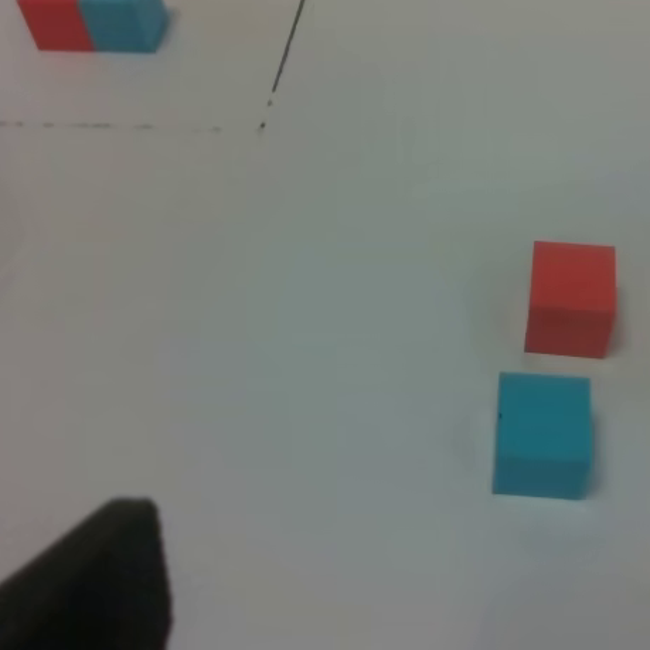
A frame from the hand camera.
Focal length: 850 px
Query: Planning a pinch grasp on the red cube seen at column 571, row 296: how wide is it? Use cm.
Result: Best guess: 4 centimeters.
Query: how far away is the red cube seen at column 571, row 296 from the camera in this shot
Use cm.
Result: Close to 39 centimeters.
